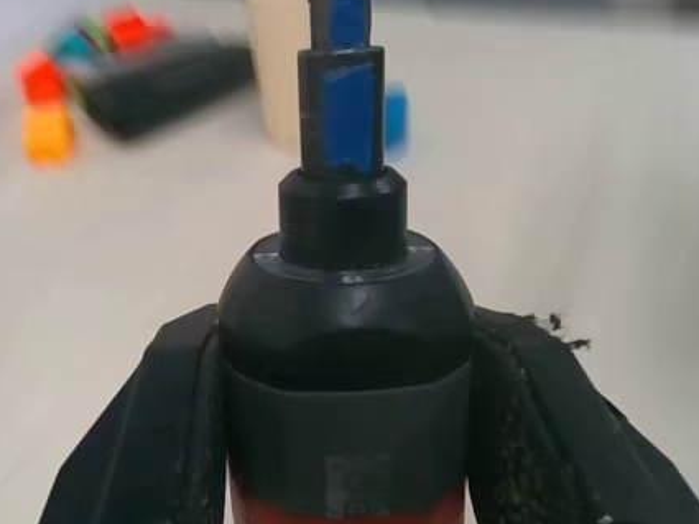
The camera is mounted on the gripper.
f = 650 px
1. the depth at the spot at (84,442)?
66 mm.
2. checking depth order, the spot at (331,483) or the spot at (634,140) nearer the camera?
The spot at (331,483).
3. Let me know the depth of the spot at (306,350).
75 mm.
4. Tell me: the spot at (611,229) or the spot at (448,345), which is nearer the camera?
The spot at (448,345).
